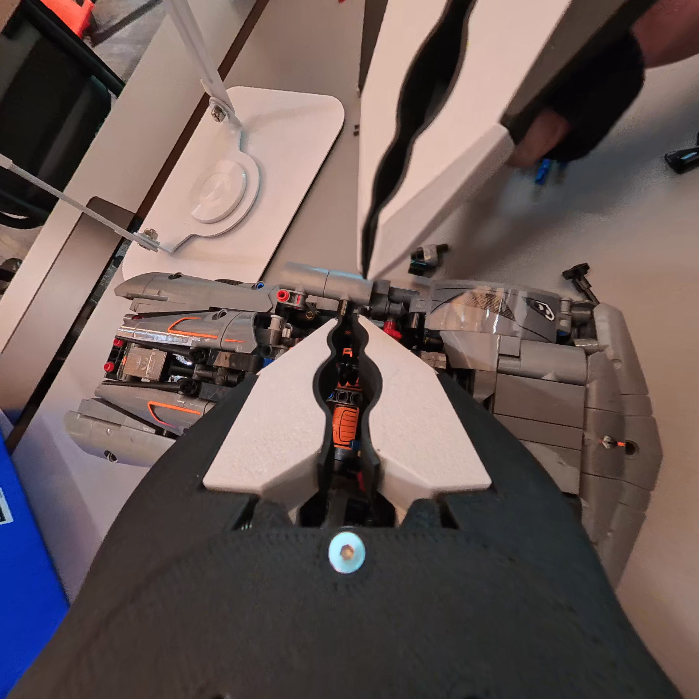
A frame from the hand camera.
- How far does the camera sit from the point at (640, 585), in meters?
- 0.130 meters.
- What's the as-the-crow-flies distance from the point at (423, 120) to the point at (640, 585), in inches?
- 8.5 inches.
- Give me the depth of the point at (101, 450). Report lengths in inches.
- 6.5 inches.
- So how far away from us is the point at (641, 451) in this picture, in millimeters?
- 107 millimeters.
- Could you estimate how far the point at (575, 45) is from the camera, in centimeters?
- 6.9 centimeters.
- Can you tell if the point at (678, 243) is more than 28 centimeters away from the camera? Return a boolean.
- False
